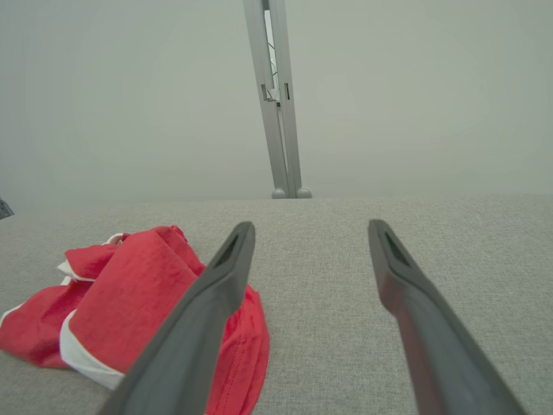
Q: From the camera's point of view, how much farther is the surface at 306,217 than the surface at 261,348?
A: 17.2 cm
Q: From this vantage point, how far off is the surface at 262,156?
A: 72.4 cm
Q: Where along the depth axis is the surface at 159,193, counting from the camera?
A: 85.3 cm
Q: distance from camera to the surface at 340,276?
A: 28.4 cm
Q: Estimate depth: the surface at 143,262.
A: 20.7 cm
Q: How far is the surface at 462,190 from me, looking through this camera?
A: 65.6 cm
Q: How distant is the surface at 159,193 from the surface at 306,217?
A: 59.7 cm
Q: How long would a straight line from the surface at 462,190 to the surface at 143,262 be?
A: 71.4 cm
